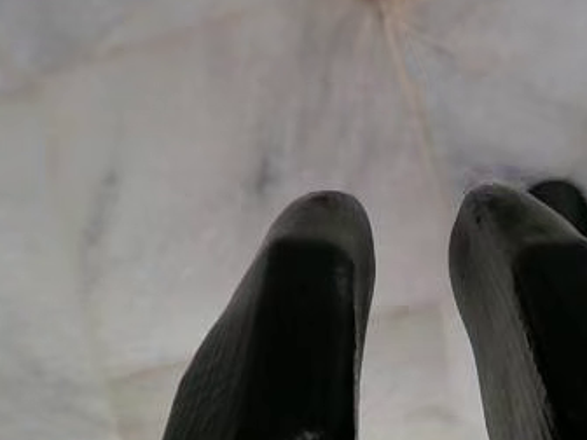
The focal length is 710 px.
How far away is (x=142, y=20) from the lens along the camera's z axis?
0.750m

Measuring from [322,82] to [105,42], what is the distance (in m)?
0.242

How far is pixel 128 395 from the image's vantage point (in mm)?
768

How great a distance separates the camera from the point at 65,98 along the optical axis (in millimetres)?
778

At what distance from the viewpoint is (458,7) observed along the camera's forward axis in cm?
66.8

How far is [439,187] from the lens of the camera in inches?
26.71

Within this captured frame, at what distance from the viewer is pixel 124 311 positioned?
0.764 metres

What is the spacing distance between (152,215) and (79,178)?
9.2cm

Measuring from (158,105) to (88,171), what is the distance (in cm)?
10.4

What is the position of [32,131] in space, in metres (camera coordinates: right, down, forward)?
(-0.282, -0.097, 0.791)

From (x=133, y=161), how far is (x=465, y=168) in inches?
13.46

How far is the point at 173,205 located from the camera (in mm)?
745

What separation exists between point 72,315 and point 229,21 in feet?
1.148

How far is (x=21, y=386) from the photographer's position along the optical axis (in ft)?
2.633

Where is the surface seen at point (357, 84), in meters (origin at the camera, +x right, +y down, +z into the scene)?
(0.063, -0.134, 0.693)

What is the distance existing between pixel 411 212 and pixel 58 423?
43.7 cm

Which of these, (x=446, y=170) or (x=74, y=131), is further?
(x=74, y=131)

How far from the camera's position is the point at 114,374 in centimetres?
77.1

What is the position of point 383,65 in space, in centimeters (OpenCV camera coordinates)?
(8.9, -15.3, 68.7)
